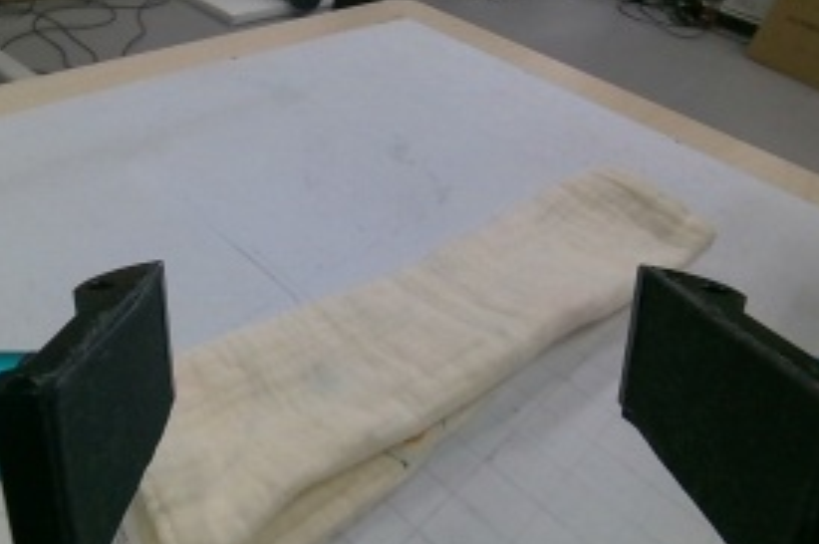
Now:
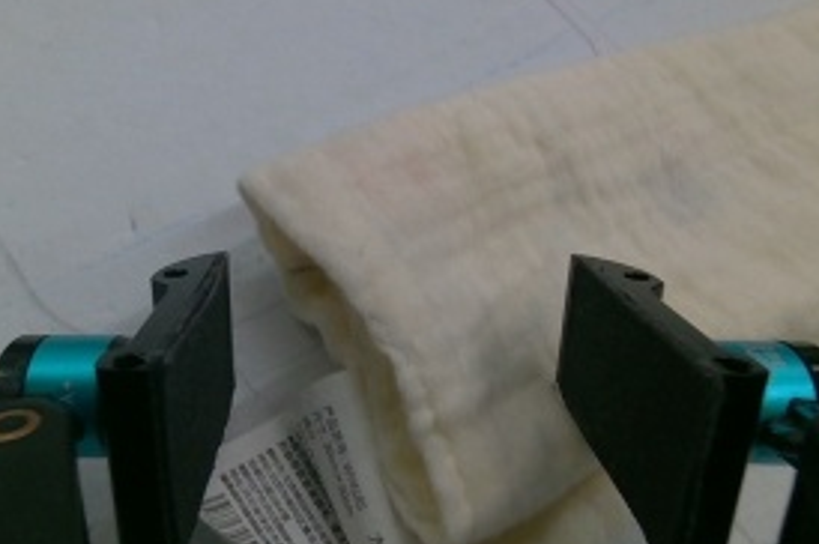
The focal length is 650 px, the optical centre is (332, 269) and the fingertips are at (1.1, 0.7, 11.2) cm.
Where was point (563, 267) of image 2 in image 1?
[254, 427]
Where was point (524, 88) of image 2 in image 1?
[233, 336]
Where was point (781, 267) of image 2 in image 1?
[366, 409]
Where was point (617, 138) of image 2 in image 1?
[286, 356]
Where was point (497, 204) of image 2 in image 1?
[215, 400]
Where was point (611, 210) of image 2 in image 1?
[283, 395]
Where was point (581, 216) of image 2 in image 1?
[266, 400]
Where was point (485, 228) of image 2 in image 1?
[209, 414]
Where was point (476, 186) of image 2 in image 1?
[203, 392]
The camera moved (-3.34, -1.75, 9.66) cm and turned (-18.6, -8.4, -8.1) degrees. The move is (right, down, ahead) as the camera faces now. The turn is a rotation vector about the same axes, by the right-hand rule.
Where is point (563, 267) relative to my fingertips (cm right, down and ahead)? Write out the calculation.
In image 1: (254, 427)
Lens distortion: small
Corrected for the turn = (254, 427) rotated by (18.6, 8.4, 8.1) degrees = (345, 207)
Disparity in x = 345 - 563 = -218 px
Pixels from centre = 345 - 332 = 13 px
Depth = (focal length × move right - pixels from centre × move ahead) / disparity = (650 × (-3.34) - 13 × 9.66) / (-218) = (-2171 - 125.58) / (-218) = -2296.58 / (-218) = 10.5 cm
Right of the camera = (x - centre x) × depth / focal length = (563 - 332) × 10.5 / 650 = 3.7 cm
Down from the camera = (y - centre y) × depth / focal length = (267 - 269) × 10.5 / 650 = 0.0 cm
From the fingertips = (right, down, depth) - fingertips = (3.7, 0.0, 10.5) - (1.1, 0.7, 11.2) = (2.6, -0.7, -0.7) cm
Between the fingers? maybe
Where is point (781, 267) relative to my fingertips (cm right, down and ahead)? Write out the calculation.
In image 1: (366, 409)
Lens distortion: small
Corrected for the turn = (366, 409) rotated by (18.6, 8.4, 8.1) degrees = (457, 207)
Disparity in x = 457 - 781 = -324 px
Pixels from centre = 457 - 332 = 125 px
Depth = (focal length × move right - pixels from centre × move ahead) / disparity = (650 × (-3.34) - 125 × 9.66) / (-324) = (-2171 - 1207.5) / (-324) = -3378.5 / (-324) = 10.4 cm
Right of the camera = (x - centre x) × depth / focal length = (781 - 332) × 10.4 / 650 = 7.2 cm
Down from the camera = (y - centre y) × depth / focal length = (267 - 269) × 10.4 / 650 = 0.0 cm
From the fingertips = (right, down, depth) - fingertips = (7.2, 0.0, 10.4) - (1.1, 0.7, 11.2) = (6.1, -0.7, -0.8) cm
Between the fingers? no
